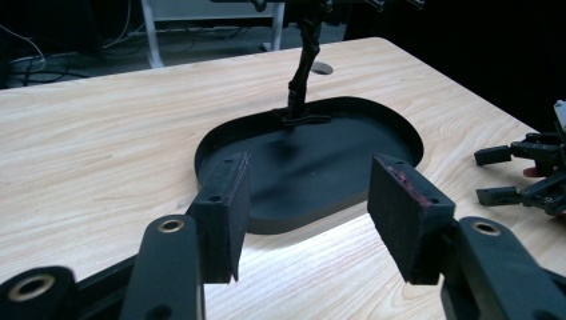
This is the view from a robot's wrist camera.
Q1. the tray at x=314, y=166 further than 20 cm from cam
Write 1 for yes and 0 for no.
A1. 1

Q2. How far back from the lens is the surface at x=291, y=284, in centimetres? Digits only.
A2. 25.9

Q3. Judge whether the surface at x=151, y=118 lies more than 95 cm away from the camera. Write 1 for yes and 0 for no.
A3. 0

Q4. If I'm looking through this camera, how far away is the surface at x=70, y=99, in centimetres? Digits only.
A4. 38.7

Q5. Report the depth value at the surface at x=167, y=47. I need it in centimetres. Digits only.
A5. 184.8

Q6. Work out how far the surface at x=92, y=183 is from the camera's viewpoint. I need it in centimetres. Digits only.
A6. 30.2

Q7. How far into the scene is the surface at x=319, y=276, counting from the camera, in centimetres? Digits only.
A7. 26.7

